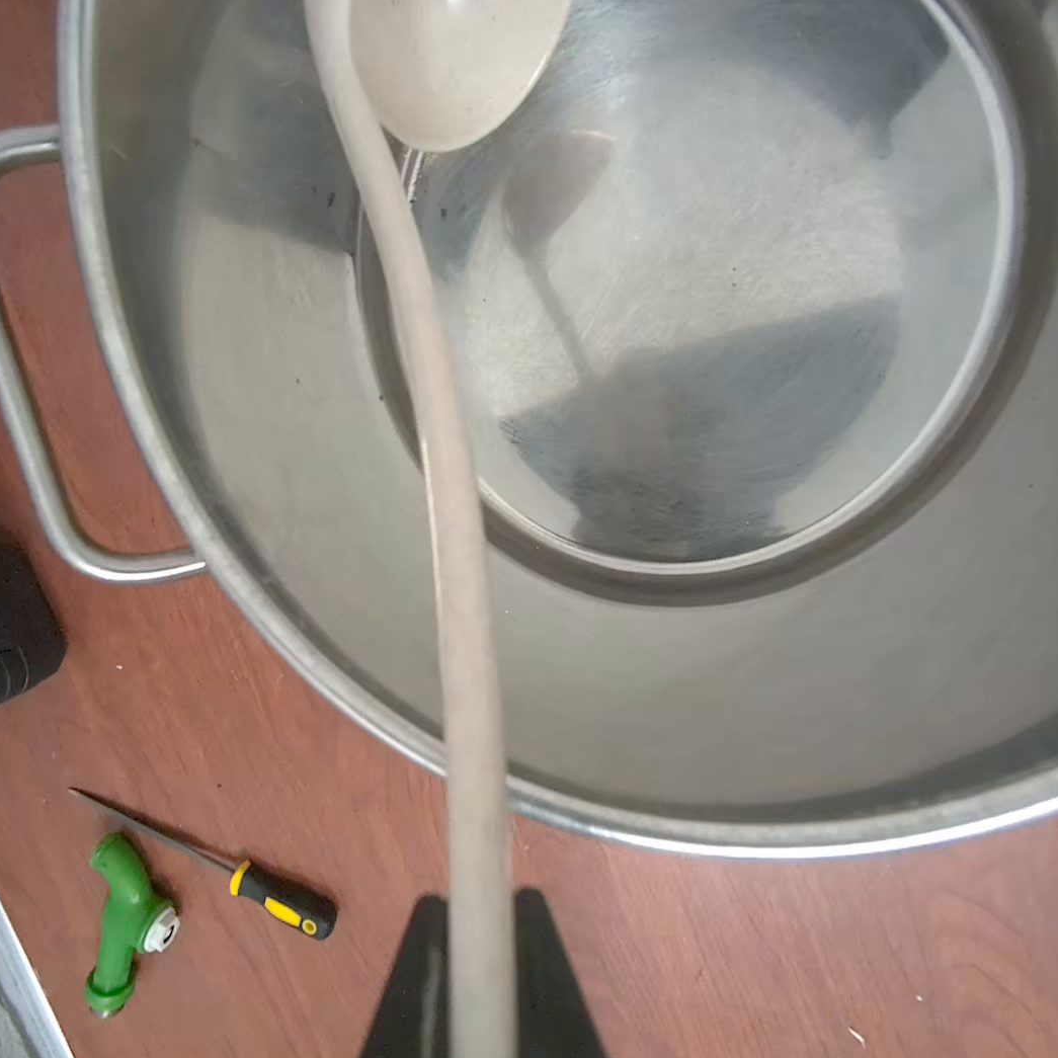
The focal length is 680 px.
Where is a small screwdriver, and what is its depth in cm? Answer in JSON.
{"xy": [298, 906], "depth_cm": 36.3}
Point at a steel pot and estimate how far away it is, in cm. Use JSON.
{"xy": [953, 265], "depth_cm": 24.8}
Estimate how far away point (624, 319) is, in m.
0.28
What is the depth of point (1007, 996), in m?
0.30
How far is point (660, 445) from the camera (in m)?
0.28
